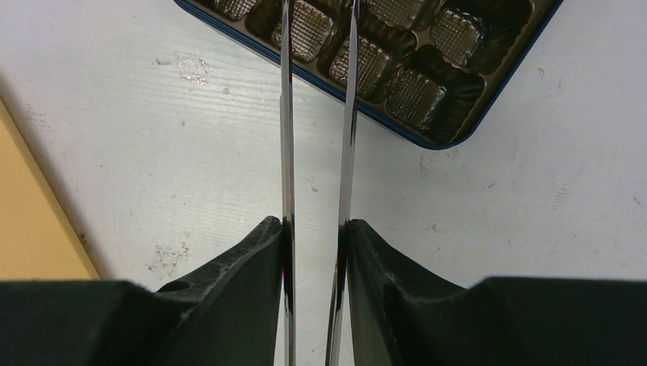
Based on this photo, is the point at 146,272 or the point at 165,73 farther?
the point at 146,272

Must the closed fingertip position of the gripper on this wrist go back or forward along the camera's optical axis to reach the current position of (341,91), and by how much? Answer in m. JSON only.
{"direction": "forward", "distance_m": 0.023}

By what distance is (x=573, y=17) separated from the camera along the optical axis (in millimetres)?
213

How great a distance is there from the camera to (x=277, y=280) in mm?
113

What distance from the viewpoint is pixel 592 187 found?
0.235 meters

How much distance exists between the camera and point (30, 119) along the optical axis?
23.5 cm

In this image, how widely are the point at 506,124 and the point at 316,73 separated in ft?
0.471

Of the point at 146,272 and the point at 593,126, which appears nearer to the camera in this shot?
the point at 593,126

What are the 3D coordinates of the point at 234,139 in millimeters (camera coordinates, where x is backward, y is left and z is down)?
(-235, 61, -31)

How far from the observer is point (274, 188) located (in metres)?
0.242

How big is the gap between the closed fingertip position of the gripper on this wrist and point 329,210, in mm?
95

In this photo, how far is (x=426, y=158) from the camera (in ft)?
0.768

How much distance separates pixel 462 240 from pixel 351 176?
0.318 ft

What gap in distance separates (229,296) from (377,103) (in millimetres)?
143

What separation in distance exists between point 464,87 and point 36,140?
0.969 ft

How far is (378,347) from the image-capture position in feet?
0.213

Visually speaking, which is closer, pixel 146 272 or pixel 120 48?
pixel 120 48

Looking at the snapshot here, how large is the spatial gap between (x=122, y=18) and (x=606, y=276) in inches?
15.57

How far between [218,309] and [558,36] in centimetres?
26.5

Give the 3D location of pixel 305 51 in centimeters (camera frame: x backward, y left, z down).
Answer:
(-21.7, 1.0, -8.6)

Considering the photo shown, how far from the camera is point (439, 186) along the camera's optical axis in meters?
0.238

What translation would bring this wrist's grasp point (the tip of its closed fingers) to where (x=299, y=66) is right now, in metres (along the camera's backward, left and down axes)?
(-0.021, 0.008, -0.078)

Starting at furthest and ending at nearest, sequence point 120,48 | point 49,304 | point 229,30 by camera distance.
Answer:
point 120,48, point 229,30, point 49,304

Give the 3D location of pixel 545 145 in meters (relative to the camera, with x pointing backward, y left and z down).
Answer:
(-0.230, -0.157, -0.026)

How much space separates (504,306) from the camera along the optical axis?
0.032 metres

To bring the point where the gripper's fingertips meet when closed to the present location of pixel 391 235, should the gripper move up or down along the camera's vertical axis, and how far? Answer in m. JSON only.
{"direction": "down", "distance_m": 0.022}

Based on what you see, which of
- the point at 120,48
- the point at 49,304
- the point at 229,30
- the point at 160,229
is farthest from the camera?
the point at 160,229
